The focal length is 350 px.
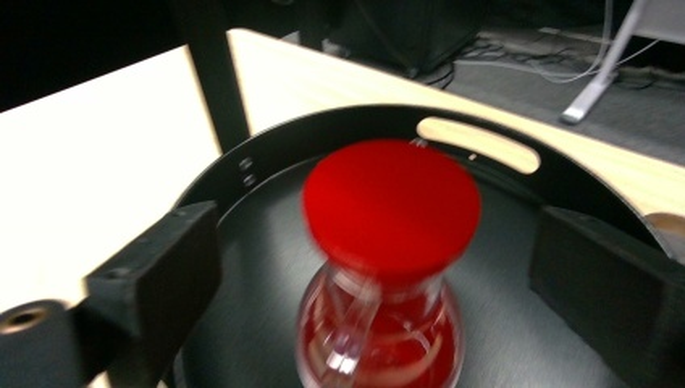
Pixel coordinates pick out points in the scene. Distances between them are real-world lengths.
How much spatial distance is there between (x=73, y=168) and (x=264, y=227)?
183 millimetres

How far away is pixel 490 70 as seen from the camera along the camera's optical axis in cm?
172.0

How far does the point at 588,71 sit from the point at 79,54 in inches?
78.58

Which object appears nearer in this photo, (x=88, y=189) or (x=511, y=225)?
(x=511, y=225)

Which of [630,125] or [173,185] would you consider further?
[630,125]

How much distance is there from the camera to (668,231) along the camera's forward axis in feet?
0.736

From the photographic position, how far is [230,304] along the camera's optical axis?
19.6cm

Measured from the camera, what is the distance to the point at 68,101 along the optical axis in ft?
1.208

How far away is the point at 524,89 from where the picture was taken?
1.577 meters

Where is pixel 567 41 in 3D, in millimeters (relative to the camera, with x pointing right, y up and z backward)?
(1135, 765, -1749)

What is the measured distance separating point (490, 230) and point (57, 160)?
348mm

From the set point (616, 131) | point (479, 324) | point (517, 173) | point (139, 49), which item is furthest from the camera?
point (616, 131)

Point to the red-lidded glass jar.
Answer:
[380, 307]

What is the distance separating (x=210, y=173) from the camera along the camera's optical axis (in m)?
0.218

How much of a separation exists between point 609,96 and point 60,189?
6.224 ft

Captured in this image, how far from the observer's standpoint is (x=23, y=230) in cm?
24.1

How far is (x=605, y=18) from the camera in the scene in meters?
1.600

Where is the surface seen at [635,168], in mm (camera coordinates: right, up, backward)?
(227, 19, -270)
